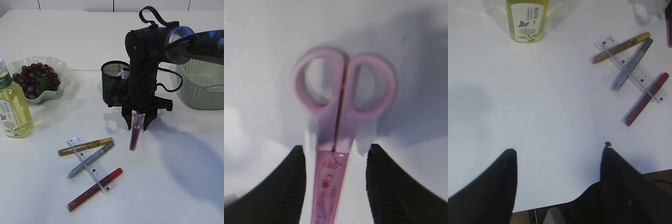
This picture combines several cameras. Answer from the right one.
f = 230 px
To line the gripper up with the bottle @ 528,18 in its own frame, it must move 7 cm up.
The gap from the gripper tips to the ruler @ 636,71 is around 38 cm.
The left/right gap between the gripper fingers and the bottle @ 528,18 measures 4 cm left.
